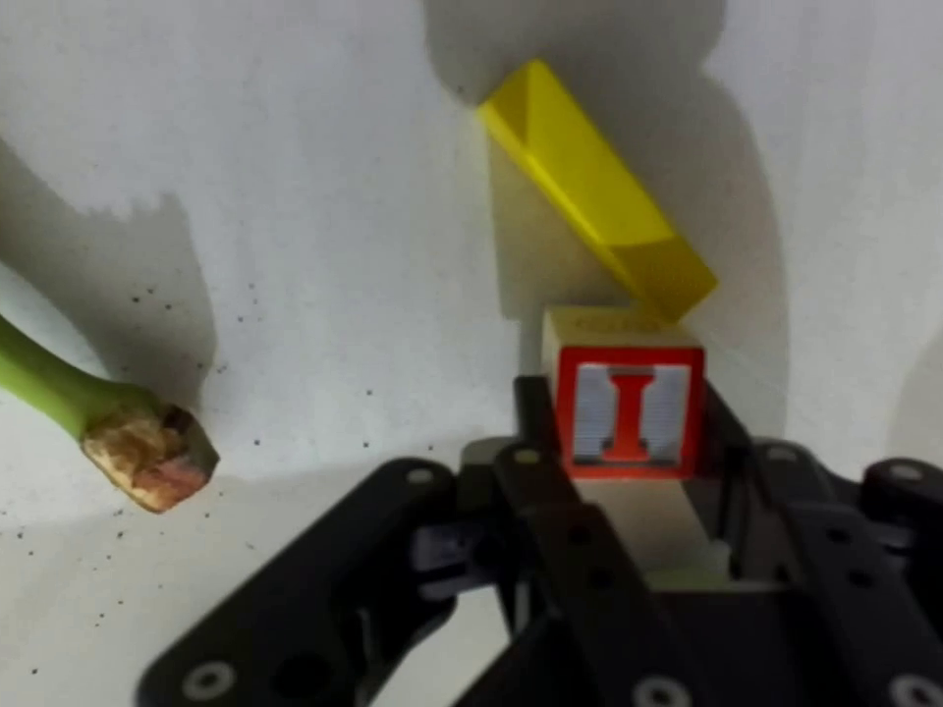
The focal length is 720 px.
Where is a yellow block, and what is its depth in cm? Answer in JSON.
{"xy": [539, 126], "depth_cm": 14.1}
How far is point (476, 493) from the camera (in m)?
0.125
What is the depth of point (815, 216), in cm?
17.9
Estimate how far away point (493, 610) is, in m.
0.203
